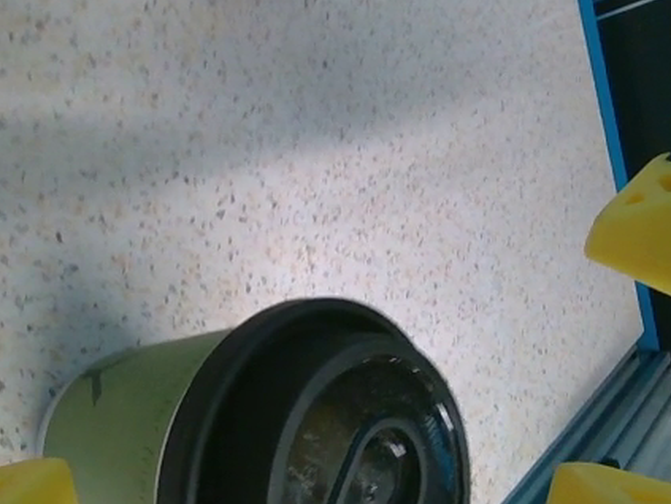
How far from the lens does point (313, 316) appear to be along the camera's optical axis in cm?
14.5

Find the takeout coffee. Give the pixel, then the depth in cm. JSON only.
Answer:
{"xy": [270, 488], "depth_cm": 11.2}

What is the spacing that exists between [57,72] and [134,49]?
3.5cm

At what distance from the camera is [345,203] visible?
322 mm

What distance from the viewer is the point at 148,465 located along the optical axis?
0.128m

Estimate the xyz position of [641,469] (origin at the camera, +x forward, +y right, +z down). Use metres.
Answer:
(0.589, 0.288, 0.206)

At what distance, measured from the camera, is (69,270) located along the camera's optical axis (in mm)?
210

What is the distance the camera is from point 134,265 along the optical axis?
22.9cm

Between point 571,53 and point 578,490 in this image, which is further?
point 571,53

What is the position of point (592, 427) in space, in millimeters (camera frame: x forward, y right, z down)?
(521, 213, 146)

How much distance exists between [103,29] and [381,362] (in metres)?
0.173

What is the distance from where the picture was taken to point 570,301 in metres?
0.514

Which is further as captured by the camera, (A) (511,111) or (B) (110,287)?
(A) (511,111)

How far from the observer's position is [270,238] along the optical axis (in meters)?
0.282

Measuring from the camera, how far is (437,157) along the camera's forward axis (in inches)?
15.44

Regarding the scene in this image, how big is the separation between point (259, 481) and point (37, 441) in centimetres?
12.0

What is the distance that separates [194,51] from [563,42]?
1.365ft

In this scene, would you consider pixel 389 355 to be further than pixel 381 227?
No
